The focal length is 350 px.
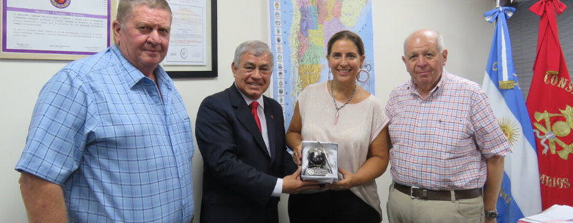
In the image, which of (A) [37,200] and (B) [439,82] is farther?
(B) [439,82]

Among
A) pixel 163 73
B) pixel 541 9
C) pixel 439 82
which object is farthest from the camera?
pixel 541 9

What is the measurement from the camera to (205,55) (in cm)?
187

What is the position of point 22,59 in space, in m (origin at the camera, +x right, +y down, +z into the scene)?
(-1.08, -0.21, 1.46)

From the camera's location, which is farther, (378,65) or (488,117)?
(378,65)

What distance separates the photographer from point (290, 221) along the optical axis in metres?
1.79

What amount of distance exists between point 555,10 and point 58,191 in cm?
347

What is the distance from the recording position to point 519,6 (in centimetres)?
326

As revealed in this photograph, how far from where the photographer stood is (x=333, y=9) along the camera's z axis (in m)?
2.30

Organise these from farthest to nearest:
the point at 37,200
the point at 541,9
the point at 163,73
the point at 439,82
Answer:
the point at 541,9 → the point at 439,82 → the point at 163,73 → the point at 37,200

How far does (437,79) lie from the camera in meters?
1.77

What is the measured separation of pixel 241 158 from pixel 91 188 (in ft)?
1.95

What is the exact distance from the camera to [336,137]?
167 cm

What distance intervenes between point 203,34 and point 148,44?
1.93 ft

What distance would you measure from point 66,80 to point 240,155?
2.36ft

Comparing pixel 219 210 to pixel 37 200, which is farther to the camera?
pixel 219 210

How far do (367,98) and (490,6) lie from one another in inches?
95.4

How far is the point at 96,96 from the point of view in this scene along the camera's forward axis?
1.15m

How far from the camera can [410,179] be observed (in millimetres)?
1735

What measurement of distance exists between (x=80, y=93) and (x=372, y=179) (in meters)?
1.27

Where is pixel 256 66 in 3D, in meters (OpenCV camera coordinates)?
(-0.13, -0.20, 1.59)

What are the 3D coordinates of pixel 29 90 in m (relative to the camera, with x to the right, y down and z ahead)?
(-1.06, -0.09, 1.48)

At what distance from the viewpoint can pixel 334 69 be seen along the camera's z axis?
175 cm
